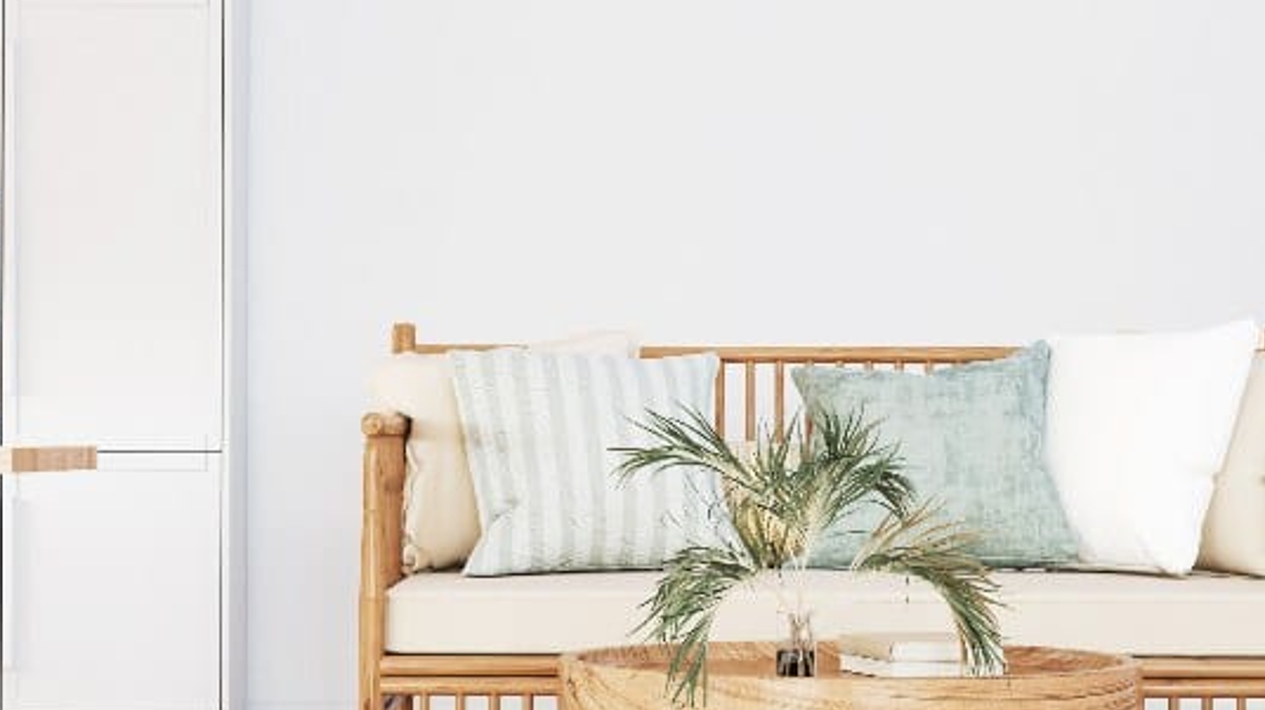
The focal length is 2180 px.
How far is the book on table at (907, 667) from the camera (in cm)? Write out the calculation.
Opposite edges: (839, 664), (961, 672)
Real span: about 16.3 cm
Span in pixels = sqrt((961 - 839)^2 + (672 - 664)^2) = 122 px
Distance from the camera = focal length * real span / span in pixels = 2180 * 16.3 / 122 = 291.3 cm
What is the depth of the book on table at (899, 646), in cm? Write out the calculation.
Opposite edges: (836, 644), (964, 648)
Real span: about 17.1 cm
Span in pixels = sqrt((964 - 836)^2 + (648 - 644)^2) = 128 px
Distance from the camera = focal length * real span / span in pixels = 2180 * 17.1 / 128 = 291.2 cm
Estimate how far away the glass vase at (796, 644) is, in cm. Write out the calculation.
Opposite edges: (796, 611), (796, 678)
Real span: about 9.0 cm
Span in pixels = 678 - 611 = 67 px
Distance from the camera = focal length * real span / span in pixels = 2180 * 9.0 / 67 = 292.8 cm
